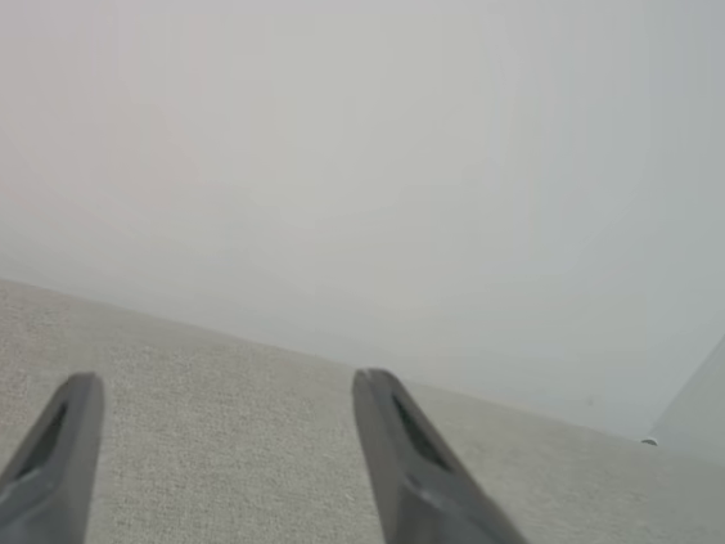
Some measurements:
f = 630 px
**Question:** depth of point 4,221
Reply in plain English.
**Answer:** About 51.5 cm.

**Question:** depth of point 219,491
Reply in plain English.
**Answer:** About 29.7 cm.

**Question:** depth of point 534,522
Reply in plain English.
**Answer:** About 37.4 cm.

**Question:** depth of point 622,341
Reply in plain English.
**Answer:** About 77.0 cm.

